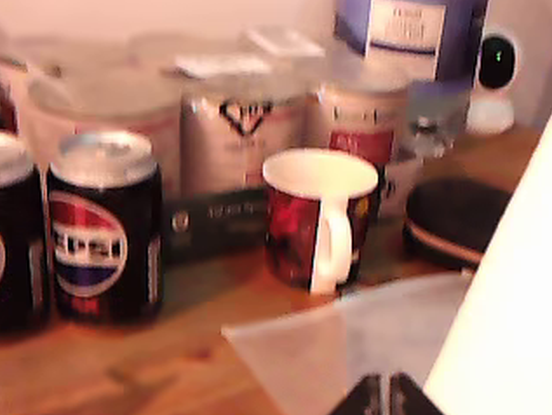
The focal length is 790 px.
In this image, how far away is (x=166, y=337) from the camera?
502mm

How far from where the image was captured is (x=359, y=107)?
0.613 meters

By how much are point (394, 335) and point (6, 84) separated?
337 mm

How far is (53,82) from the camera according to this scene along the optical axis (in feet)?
1.831

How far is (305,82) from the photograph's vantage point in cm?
61.6

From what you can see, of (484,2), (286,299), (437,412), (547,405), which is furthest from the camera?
(484,2)

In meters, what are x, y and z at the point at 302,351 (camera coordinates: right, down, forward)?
(0.016, 0.090, 0.492)

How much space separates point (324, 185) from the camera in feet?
1.933

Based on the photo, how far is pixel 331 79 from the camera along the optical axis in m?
0.631

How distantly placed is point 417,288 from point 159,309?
183 millimetres

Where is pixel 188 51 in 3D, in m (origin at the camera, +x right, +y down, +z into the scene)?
(-0.071, -0.128, 0.663)

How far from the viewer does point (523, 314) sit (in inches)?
8.34

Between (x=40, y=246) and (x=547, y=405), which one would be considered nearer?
(x=547, y=405)

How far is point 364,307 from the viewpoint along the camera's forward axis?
54.1cm

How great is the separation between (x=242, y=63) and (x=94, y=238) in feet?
0.768

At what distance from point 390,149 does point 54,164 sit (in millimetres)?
282

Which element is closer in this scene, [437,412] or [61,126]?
[437,412]

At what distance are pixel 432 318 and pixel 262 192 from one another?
0.159 m

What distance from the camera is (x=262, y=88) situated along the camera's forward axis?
592 mm

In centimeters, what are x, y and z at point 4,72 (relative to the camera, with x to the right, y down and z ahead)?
(-19.5, -9.7, 60.1)

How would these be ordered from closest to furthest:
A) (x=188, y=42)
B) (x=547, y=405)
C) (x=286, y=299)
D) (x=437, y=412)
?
(x=437, y=412)
(x=547, y=405)
(x=286, y=299)
(x=188, y=42)

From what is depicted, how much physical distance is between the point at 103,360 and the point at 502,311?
0.315 meters

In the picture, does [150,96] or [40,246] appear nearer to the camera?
[40,246]
